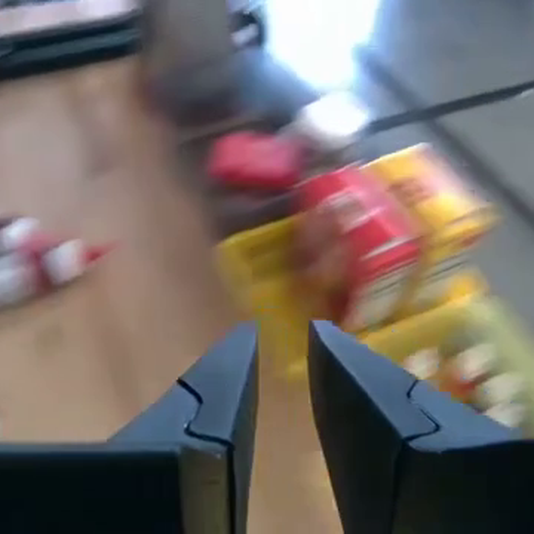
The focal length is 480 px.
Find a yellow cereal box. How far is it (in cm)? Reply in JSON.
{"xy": [454, 214], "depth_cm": 27.1}
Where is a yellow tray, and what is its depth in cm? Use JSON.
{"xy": [254, 260], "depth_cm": 36.9}
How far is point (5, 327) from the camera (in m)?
0.37
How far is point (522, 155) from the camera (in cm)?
179.6
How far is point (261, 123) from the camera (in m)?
0.52
